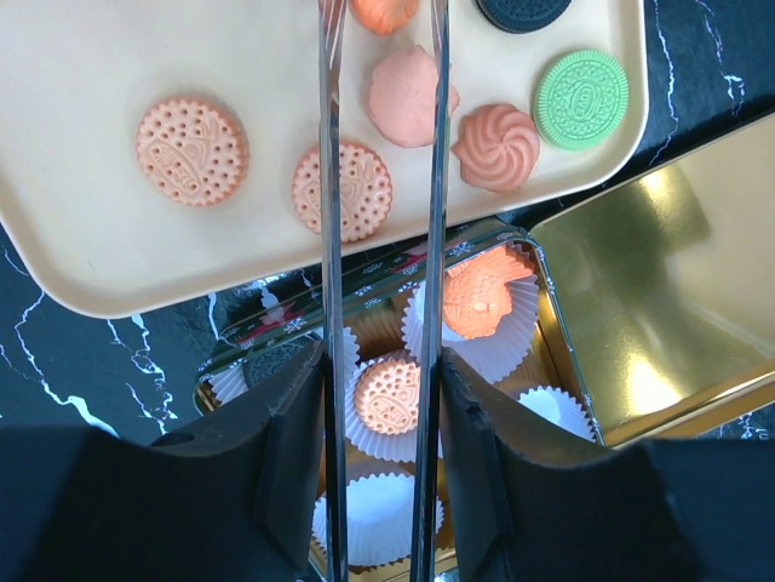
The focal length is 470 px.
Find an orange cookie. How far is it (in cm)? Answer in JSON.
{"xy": [191, 146], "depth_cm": 21.2}
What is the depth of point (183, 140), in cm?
21.0
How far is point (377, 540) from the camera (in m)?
0.279
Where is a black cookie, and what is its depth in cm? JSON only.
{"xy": [517, 18], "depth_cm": 20.5}
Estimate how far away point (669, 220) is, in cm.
25.8
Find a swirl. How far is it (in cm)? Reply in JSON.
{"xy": [497, 148], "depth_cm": 22.1}
